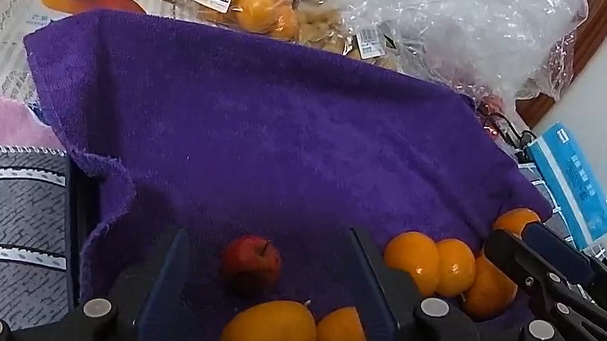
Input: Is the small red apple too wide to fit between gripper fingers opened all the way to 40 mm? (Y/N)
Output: N
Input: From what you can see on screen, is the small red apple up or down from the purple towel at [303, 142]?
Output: Down
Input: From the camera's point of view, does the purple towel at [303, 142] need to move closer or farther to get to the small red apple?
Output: Closer
